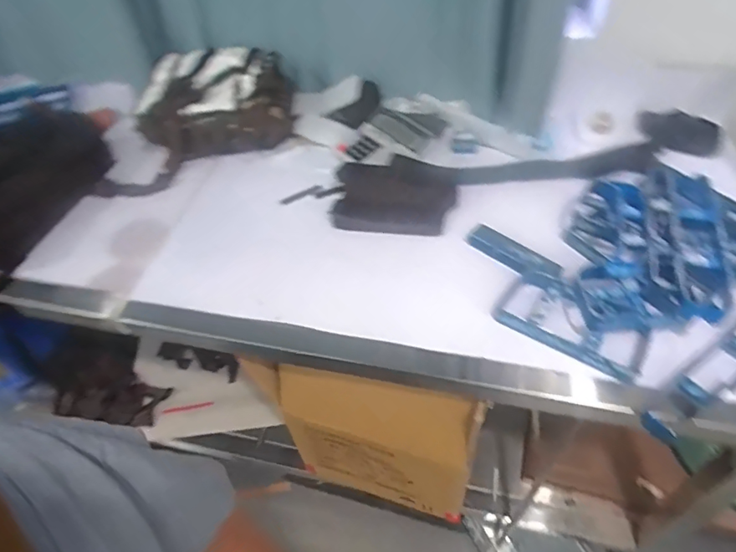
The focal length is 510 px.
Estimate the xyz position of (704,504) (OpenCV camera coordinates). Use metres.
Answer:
(0.584, 0.397, 0.890)

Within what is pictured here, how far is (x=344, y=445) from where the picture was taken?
1059 mm

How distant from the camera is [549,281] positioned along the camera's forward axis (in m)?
0.828

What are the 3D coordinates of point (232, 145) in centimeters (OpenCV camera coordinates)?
(-31.4, -30.1, 118.1)

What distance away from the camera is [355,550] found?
1.324 meters

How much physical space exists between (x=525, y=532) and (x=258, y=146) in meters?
1.177

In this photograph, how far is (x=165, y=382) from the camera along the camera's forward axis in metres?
1.494

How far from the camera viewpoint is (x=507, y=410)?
53.09 inches

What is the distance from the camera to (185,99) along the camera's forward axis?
115.5 cm

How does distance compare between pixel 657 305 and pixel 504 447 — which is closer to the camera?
pixel 657 305

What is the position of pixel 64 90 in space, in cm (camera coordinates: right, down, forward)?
(-90.9, -55.6, 152.9)

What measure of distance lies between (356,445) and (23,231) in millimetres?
800

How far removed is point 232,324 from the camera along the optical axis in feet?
2.808

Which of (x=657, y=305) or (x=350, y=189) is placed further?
(x=350, y=189)

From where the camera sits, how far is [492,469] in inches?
50.38

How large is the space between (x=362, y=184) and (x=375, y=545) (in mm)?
929

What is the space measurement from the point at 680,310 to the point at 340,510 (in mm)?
1038

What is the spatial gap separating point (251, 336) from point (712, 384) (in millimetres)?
693

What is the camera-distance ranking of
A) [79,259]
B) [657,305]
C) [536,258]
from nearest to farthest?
1. [657,305]
2. [536,258]
3. [79,259]

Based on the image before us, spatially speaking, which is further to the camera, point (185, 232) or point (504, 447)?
point (504, 447)

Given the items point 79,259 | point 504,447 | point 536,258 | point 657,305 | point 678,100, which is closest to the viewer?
point 657,305

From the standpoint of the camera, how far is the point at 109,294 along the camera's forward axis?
3.140ft

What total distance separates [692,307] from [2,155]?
1259mm
